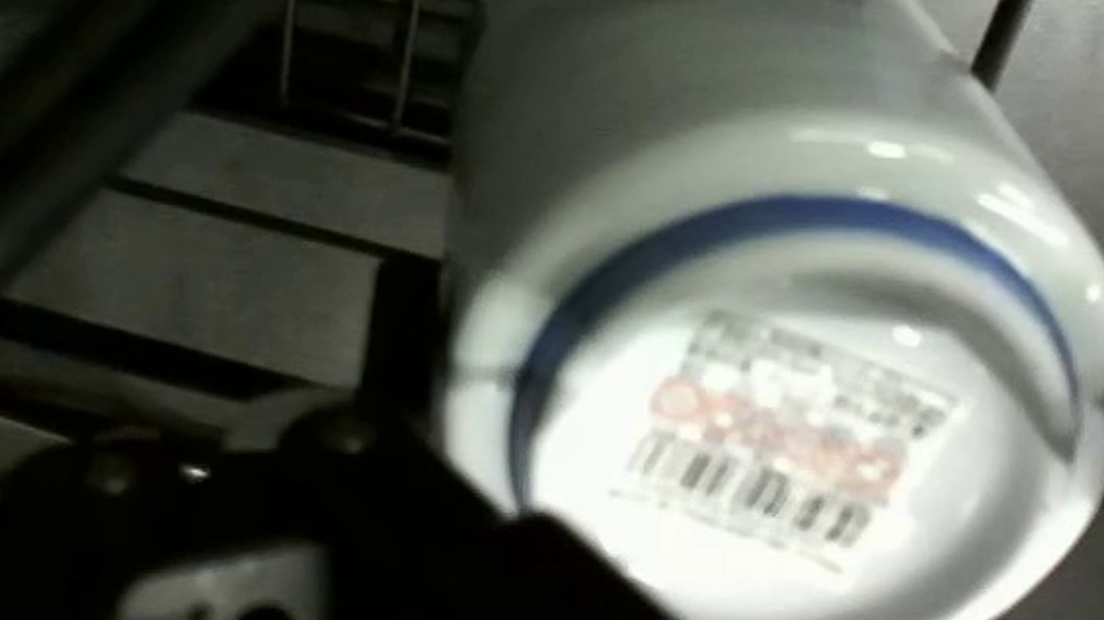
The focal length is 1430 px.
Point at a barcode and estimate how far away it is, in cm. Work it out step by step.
Location: (749, 494)
Endpoints: (634, 455), (863, 532)
Span in pixels = √((863 − 634)² + (532 − 455)²) = 242 px
Actual span ≈ 2.6 cm
Depth = focal length × actual span / span in pixels = 1430 × 2.6 / 242 = 15.4 cm
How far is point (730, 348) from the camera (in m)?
0.136
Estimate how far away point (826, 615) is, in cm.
15.1
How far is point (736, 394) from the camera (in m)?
0.139
